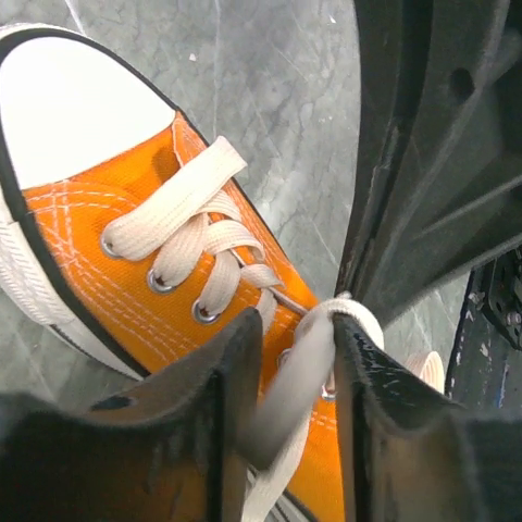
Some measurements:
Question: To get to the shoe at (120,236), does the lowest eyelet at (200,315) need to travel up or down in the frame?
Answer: up

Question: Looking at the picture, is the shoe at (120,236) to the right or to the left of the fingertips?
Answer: left

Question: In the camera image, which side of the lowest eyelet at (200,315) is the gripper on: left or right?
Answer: right

